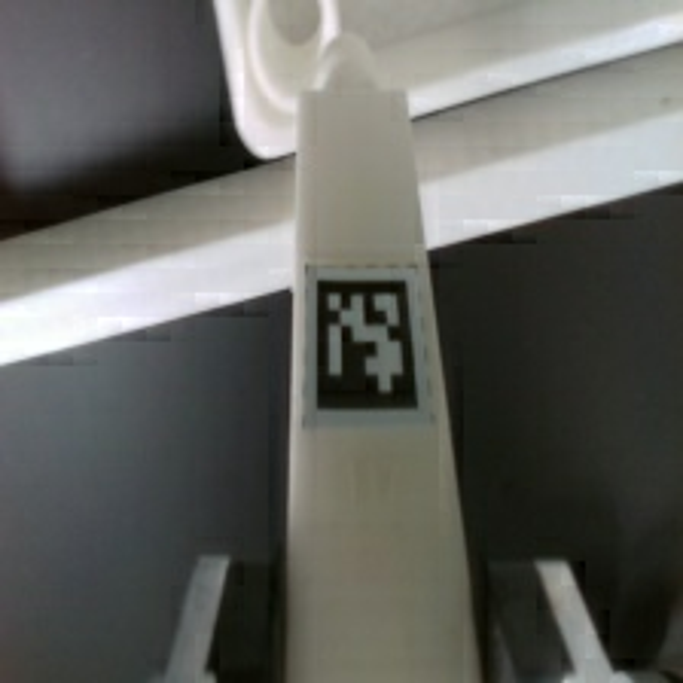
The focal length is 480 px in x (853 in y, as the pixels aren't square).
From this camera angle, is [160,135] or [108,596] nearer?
[160,135]

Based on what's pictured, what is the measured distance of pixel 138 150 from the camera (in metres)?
0.227

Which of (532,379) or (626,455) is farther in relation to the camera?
(626,455)

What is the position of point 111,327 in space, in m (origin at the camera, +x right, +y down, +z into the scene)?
(-0.112, -0.002, 0.231)

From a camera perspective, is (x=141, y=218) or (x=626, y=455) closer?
(x=141, y=218)

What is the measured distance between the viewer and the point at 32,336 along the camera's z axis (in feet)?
0.745

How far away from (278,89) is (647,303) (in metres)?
0.227

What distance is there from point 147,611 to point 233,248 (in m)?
0.245

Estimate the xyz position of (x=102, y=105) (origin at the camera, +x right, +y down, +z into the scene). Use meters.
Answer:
(-0.110, -0.058, 0.217)

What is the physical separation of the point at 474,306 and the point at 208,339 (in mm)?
153

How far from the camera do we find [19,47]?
0.672 feet

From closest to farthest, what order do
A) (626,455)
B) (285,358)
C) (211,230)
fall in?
(211,230) < (285,358) < (626,455)

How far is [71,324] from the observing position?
0.228 metres

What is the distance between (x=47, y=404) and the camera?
0.942ft

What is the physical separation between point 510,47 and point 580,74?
44mm

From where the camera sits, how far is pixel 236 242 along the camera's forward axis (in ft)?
0.711

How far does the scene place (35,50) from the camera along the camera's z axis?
20.6 cm

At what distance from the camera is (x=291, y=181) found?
223 mm

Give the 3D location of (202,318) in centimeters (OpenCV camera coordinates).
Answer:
(-8.0, -0.6, 27.0)

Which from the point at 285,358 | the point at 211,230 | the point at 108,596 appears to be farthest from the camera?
the point at 108,596

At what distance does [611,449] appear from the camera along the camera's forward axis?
33.4 cm

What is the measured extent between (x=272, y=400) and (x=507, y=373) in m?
0.146

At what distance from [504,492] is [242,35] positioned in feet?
0.844
